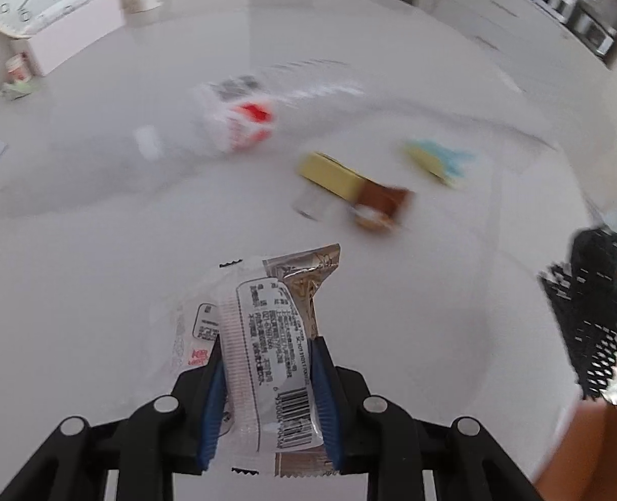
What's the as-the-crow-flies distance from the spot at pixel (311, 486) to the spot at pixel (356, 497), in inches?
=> 1.5 inches
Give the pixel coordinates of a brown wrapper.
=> (381, 202)
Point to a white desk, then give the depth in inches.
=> (22, 349), 6.4 inches
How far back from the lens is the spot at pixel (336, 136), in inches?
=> 12.2 inches
